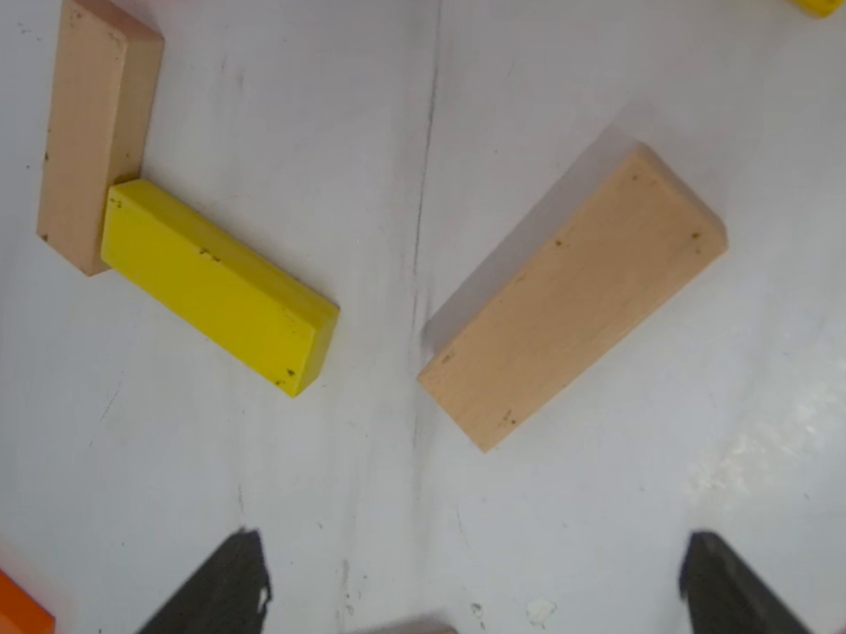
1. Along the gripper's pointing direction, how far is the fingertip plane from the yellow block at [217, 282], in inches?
4.1 inches.
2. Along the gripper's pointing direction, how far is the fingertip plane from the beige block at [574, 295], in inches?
2.6 inches.
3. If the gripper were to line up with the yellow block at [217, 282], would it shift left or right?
Left.
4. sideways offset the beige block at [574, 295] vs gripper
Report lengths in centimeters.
2.6 centimeters to the right.
